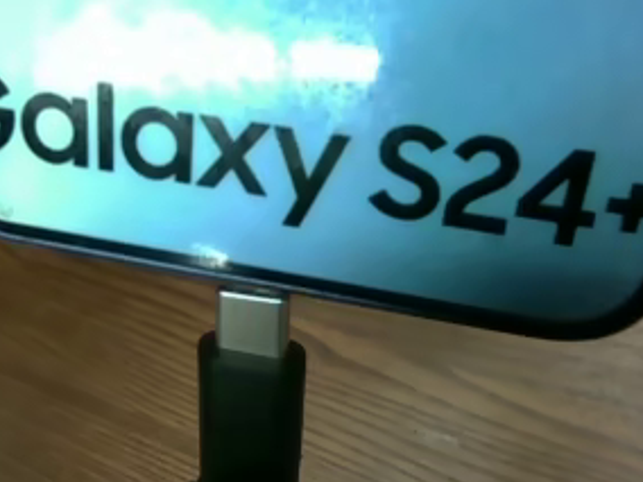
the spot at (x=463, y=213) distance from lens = 6.9 centimetres.
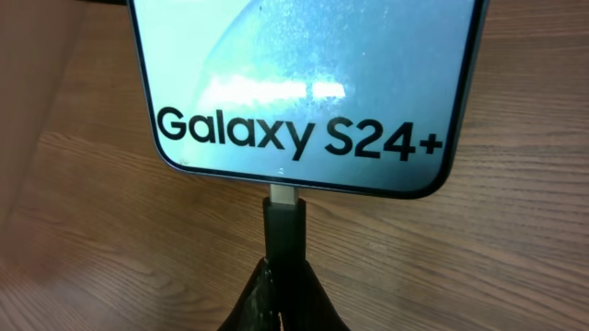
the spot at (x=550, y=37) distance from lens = 29.7 centimetres.
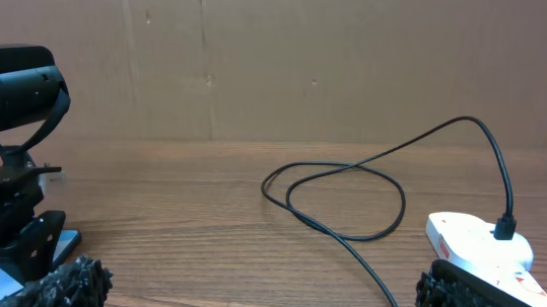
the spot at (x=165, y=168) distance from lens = 54.1 centimetres.
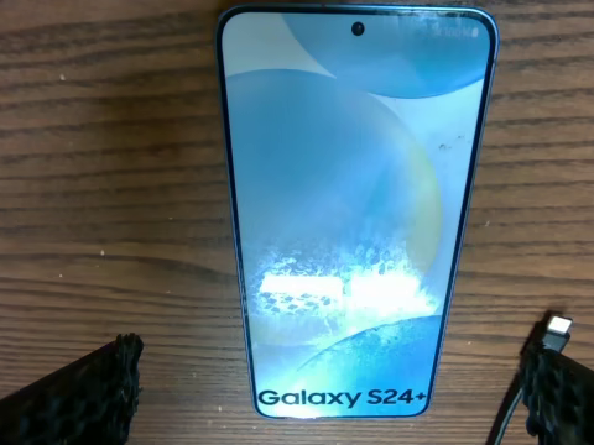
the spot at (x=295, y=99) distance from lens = 11.3 centimetres.
